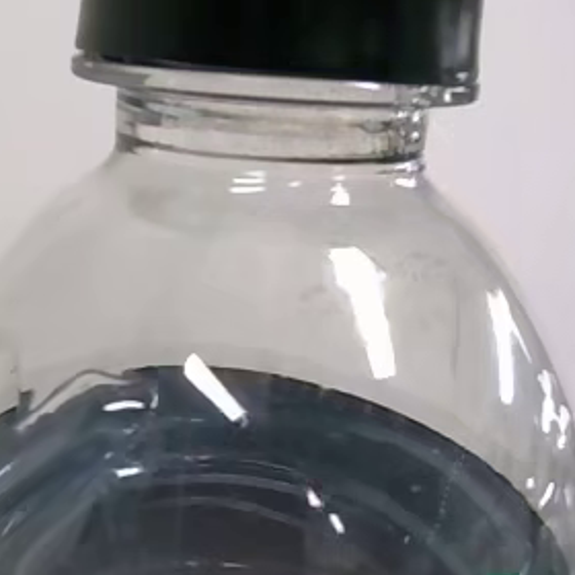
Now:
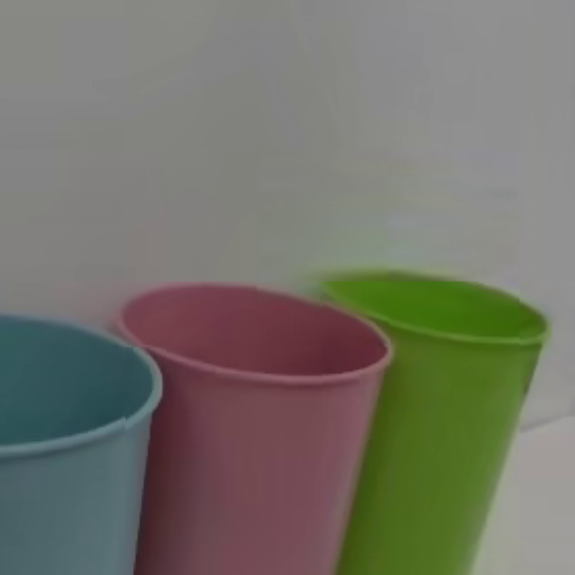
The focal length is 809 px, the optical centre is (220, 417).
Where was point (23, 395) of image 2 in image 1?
out of view
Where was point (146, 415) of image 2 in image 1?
out of view
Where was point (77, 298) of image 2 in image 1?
out of view
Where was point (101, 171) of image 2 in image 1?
out of view
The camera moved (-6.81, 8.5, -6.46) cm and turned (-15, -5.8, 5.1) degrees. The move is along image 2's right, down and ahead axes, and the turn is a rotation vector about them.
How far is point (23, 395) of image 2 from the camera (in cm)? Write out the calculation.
Match in image 1: out of view, so can't triangulate
Estimated depth ≈ 44.4 cm
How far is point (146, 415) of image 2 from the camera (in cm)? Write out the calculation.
Match in image 1: out of view, so can't triangulate
Estimated depth ≈ 35.5 cm
